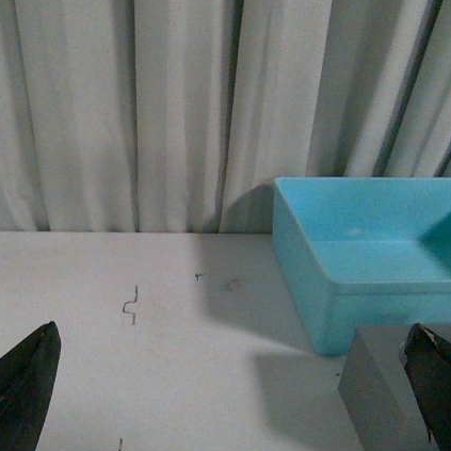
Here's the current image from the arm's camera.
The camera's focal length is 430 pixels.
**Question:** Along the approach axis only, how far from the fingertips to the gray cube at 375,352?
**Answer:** 167 millimetres

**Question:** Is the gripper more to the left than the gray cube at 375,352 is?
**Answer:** Yep

